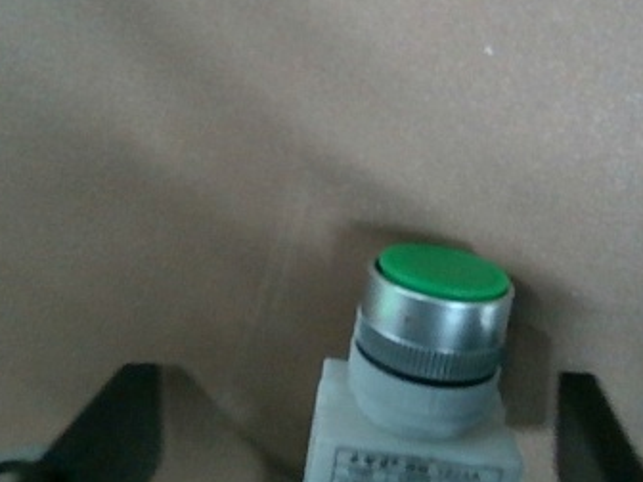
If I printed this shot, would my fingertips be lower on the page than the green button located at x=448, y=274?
yes
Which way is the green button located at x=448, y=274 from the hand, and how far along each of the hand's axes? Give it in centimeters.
2 right, 4 up, 3 back
